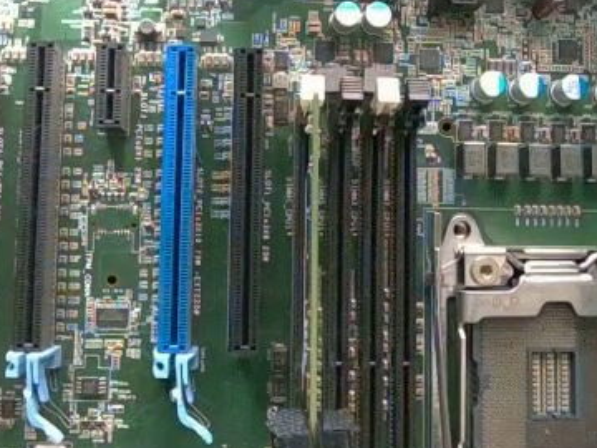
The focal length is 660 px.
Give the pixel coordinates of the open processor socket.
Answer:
(553,362)

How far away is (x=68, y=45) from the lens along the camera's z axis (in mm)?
198

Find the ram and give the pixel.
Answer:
(314, 262)

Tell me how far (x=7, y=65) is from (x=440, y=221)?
0.143 m

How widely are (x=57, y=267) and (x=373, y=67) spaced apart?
0.117 meters

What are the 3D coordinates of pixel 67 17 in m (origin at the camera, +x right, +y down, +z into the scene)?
(-0.072, -0.065, 0.198)

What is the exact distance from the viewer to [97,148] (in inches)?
7.81

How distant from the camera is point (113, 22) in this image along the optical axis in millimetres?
200

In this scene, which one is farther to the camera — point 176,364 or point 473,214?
point 473,214

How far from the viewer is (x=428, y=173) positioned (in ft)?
0.683

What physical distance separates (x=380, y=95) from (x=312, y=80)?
2.0cm

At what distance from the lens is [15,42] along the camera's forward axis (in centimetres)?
19.7

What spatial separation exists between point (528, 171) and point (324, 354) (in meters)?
0.086

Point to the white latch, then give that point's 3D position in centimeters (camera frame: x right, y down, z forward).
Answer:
[314,85], at (0.5, -4.0, 18.6)

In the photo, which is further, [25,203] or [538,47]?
[538,47]

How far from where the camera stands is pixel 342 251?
0.203 m

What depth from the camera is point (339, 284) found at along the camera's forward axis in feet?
0.665

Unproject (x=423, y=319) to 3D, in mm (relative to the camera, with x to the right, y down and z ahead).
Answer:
(39, 29, 206)

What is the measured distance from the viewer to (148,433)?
7.79 inches
